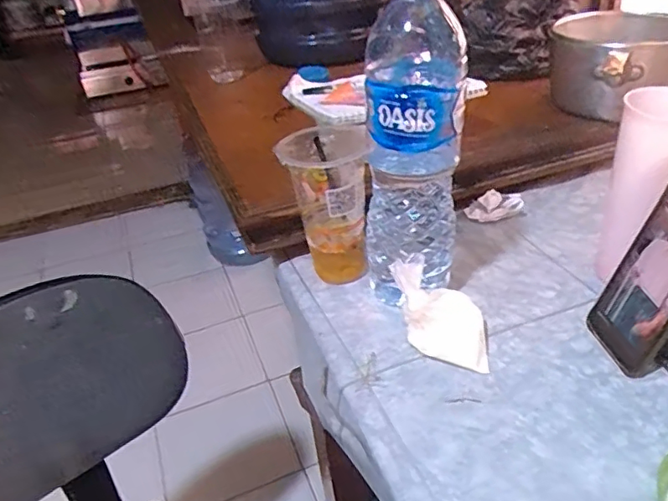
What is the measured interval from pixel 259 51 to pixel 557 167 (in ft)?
2.190

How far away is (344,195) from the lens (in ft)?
1.788

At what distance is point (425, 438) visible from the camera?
44.2cm

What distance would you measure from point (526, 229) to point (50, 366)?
60.4 centimetres

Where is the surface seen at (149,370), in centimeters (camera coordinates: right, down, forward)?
(-24.7, 16.2, 76.5)

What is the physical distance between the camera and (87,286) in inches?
28.06

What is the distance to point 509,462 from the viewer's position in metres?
0.419

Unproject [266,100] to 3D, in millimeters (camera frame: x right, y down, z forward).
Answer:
(-130, -290, 1080)

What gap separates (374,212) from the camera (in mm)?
542

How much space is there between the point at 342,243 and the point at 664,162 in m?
0.312

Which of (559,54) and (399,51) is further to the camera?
(559,54)

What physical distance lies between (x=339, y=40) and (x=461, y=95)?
69.9 centimetres

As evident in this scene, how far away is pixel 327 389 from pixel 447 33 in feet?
1.078

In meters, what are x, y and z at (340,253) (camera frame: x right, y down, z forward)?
(0.008, 0.003, 0.599)

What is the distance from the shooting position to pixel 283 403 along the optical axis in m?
1.476

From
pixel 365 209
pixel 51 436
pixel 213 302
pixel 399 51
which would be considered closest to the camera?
pixel 399 51

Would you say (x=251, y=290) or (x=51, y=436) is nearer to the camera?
(x=51, y=436)

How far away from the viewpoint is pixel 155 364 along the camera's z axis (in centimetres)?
76.8

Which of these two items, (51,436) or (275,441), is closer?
(51,436)

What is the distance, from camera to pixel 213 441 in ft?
4.880

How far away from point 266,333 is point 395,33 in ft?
4.693

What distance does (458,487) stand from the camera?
40.4 cm

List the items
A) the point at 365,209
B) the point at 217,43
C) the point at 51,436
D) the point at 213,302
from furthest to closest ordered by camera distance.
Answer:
the point at 213,302 > the point at 217,43 > the point at 51,436 > the point at 365,209
